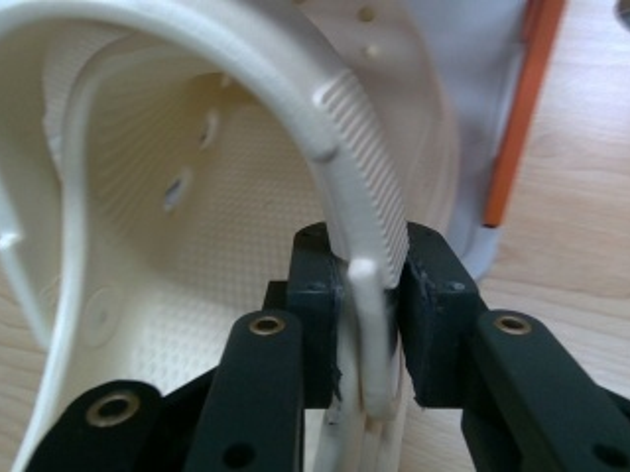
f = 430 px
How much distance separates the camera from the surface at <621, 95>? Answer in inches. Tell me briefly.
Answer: In camera coordinates, the surface at <621, 95> has a depth of 7.9 in.
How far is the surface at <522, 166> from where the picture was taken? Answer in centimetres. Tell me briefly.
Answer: Relative to the camera, the surface at <522, 166> sits at a depth of 19.2 cm.
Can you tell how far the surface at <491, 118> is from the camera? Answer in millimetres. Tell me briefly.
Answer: In this image, the depth of the surface at <491, 118> is roughly 192 mm.
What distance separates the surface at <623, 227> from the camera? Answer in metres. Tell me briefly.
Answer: The z-distance from the camera to the surface at <623, 227> is 0.170 m.
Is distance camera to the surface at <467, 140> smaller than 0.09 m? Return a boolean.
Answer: false
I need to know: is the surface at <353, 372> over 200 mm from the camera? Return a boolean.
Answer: false
